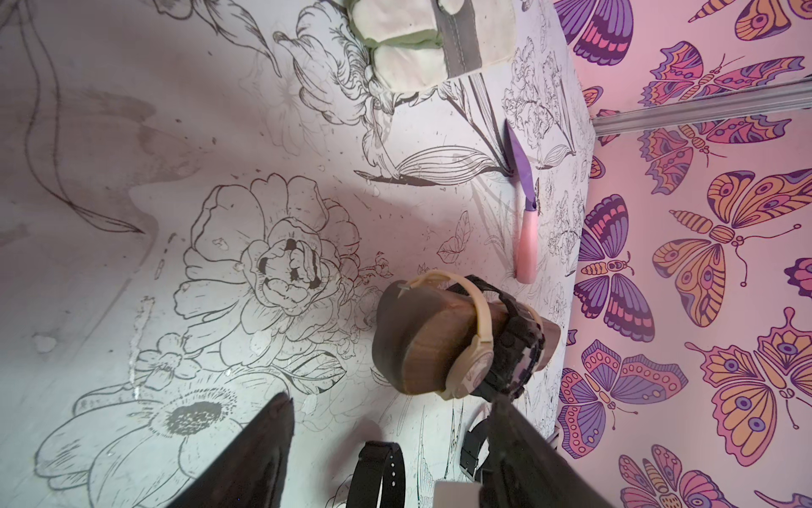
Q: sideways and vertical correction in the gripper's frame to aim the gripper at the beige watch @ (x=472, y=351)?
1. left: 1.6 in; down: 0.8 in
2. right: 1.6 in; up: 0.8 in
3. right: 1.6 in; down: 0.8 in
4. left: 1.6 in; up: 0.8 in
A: 3. right: 1.6 in; down: 0.8 in
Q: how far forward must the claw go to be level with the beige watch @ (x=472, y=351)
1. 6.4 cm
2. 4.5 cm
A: 2. 4.5 cm
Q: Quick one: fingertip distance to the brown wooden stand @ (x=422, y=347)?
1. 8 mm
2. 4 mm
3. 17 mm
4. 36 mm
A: 4. 36 mm
